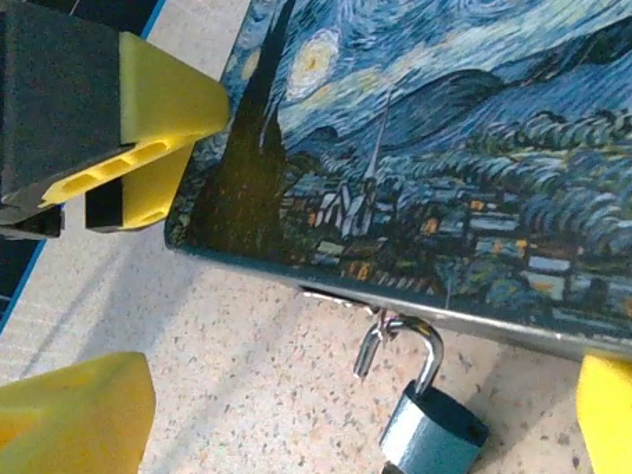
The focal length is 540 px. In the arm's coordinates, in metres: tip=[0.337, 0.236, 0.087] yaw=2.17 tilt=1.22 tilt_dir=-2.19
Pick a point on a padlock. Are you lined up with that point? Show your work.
Padlock: at (434, 438)
Where the gripper would land, going straight down: (568, 437)
Gap right in the picture ≈ -0.028 m
Gap up in the picture ≈ 0.001 m
Picture right, in the arm's axes = (cos(yaw), sin(yaw)) = (cos(2.17), sin(2.17)) = (-0.564, 0.826)
Picture up, in the arm's axes = (-sin(yaw), cos(yaw)) = (-0.826, -0.564)
Move = gap right × picture right + gap up × picture up = -0.028 × (-0.564, 0.826) + 0.001 × (-0.826, -0.564) = (0.015, -0.024) m
Goal = tip + move = (0.337, 0.236) + (0.015, -0.024) = (0.352, 0.212) m
Distance to move = √(0.015² + (-0.024)²) = 0.028 m
Lined up (within 0.02 m)? 0.028 ≥ 0.02, so no
